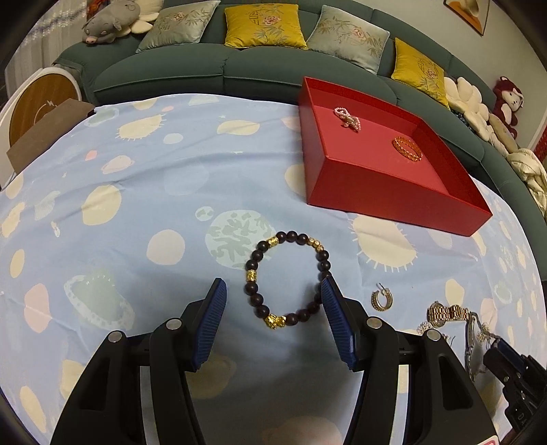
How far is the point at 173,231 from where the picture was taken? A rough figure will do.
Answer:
0.14 meters
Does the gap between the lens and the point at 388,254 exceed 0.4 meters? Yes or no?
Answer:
No
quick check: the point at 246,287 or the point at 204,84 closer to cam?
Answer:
The point at 246,287
